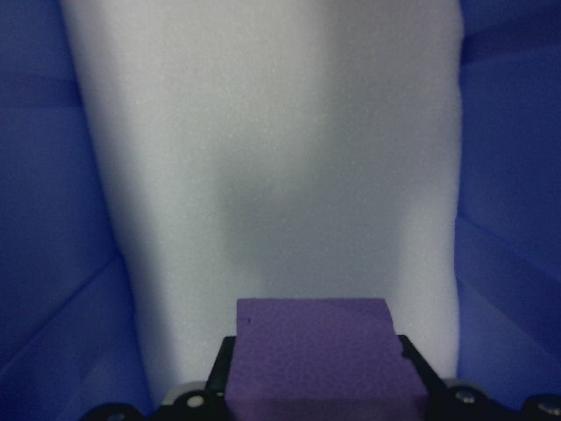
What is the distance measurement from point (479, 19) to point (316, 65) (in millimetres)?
68

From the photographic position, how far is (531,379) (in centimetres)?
15.5

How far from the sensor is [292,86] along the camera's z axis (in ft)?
0.60

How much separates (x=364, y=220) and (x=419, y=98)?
0.204 ft

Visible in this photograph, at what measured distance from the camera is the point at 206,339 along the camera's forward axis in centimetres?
21.6

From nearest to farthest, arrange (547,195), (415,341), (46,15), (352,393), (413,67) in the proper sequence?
(352,393), (547,195), (46,15), (413,67), (415,341)

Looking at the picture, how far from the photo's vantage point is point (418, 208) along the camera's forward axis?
0.20 meters

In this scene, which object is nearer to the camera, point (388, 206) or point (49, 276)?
point (49, 276)

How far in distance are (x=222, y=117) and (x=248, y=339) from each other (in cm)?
10.3

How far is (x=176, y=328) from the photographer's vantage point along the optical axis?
214 mm

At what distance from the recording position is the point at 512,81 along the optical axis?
5.83 inches

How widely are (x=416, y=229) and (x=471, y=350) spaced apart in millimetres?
66

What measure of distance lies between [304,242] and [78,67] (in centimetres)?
13.0

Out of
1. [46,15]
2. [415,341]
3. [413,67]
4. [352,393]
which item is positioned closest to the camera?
[352,393]

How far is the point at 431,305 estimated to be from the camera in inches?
8.35

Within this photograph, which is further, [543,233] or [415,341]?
[415,341]

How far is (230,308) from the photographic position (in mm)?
212

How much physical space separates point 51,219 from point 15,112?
0.04 m

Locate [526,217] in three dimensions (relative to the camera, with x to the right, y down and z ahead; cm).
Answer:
(8.9, 0.2, 15.0)

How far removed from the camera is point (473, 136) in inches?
6.99

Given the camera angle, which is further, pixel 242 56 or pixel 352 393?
pixel 242 56

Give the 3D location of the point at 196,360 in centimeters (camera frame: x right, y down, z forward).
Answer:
(-4.7, 8.1, 21.9)

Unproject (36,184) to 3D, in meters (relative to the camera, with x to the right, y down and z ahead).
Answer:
(-0.090, -0.010, 0.146)
